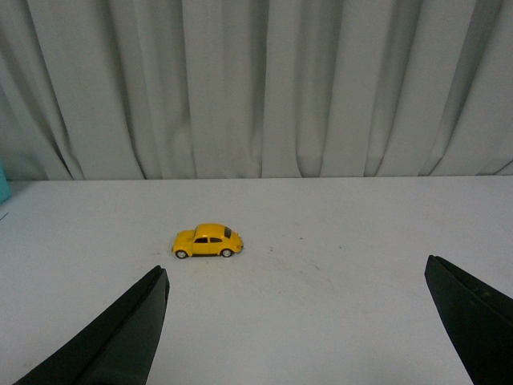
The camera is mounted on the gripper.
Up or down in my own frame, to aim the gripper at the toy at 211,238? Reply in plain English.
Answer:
For pointing at the toy at 211,238, the required vertical shift in the end effector's frame is down.
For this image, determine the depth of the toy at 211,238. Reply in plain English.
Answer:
In camera coordinates, the toy at 211,238 has a depth of 45.5 cm.
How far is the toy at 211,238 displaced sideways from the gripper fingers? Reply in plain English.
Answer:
The left-right offset of the toy at 211,238 with respect to the end effector is 7.4 cm left.
